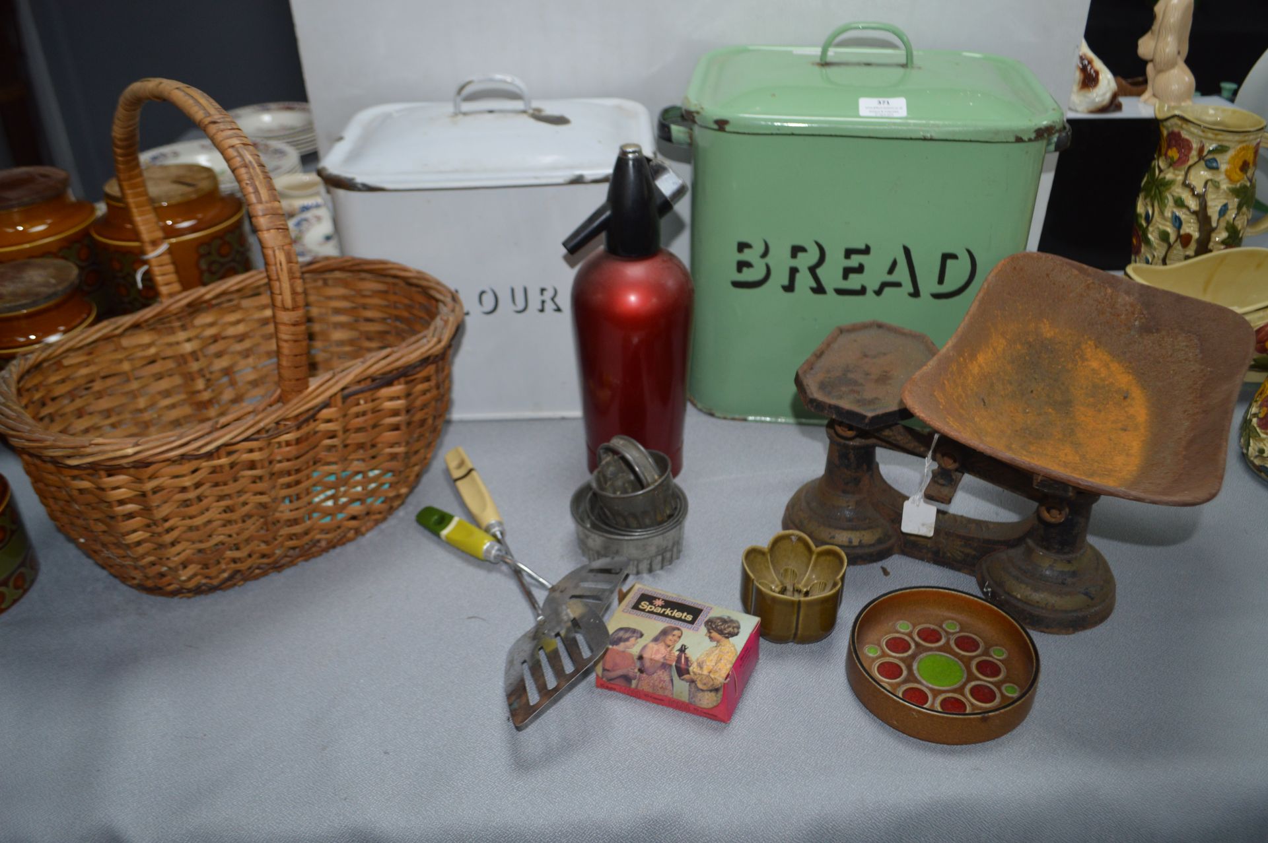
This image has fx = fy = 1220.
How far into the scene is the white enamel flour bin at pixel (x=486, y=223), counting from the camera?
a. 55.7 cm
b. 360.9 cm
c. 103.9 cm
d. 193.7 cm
c.
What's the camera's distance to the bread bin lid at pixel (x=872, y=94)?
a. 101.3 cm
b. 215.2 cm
a.
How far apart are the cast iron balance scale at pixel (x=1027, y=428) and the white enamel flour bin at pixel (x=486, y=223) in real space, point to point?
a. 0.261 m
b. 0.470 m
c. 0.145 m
b.
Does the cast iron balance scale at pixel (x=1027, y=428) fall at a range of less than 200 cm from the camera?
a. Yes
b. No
a.
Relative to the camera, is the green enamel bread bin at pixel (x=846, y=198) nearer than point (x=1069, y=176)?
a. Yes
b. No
a.
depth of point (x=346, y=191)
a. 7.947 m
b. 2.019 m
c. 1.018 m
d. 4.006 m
c.
